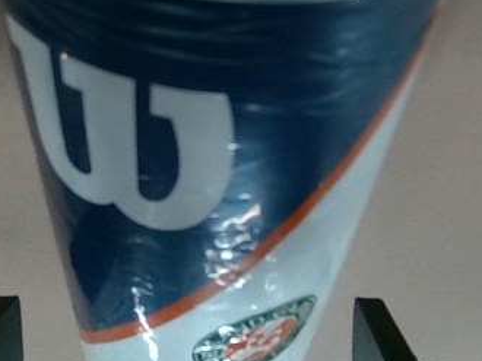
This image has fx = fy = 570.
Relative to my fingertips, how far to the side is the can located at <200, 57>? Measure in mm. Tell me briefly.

Roughly 8 mm to the right.

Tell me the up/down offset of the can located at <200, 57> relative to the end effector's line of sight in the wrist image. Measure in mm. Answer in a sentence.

I'd say 77 mm up.

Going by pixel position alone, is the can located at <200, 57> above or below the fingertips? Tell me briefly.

In the picture, the can located at <200, 57> is above the fingertips.

